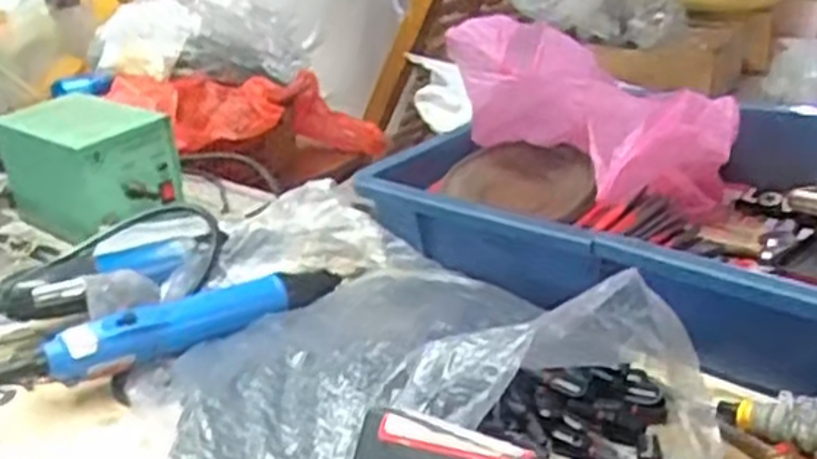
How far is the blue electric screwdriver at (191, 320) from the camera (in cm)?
62.2
